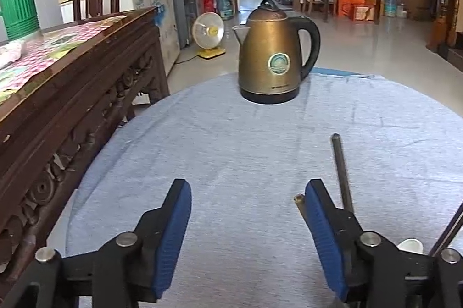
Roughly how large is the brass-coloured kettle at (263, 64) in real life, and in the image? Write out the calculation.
Actual span: about 21.9 cm
Edge pixels: (247, 99), (288, 16)
Span in the image = sqrt((288 - 247)^2 + (99 - 16)^2) = 93 px
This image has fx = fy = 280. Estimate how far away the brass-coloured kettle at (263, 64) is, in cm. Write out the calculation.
Distance from the camera = focal length * actual span / span in the image = 280 * 21.9 / 93 = 65.9 cm
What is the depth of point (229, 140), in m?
0.553
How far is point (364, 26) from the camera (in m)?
3.497
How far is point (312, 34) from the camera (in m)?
0.678
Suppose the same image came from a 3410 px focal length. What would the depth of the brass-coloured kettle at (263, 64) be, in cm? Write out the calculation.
Distance from the camera = focal length * actual span / span in the image = 3410 * 21.9 / 93 = 803.0 cm
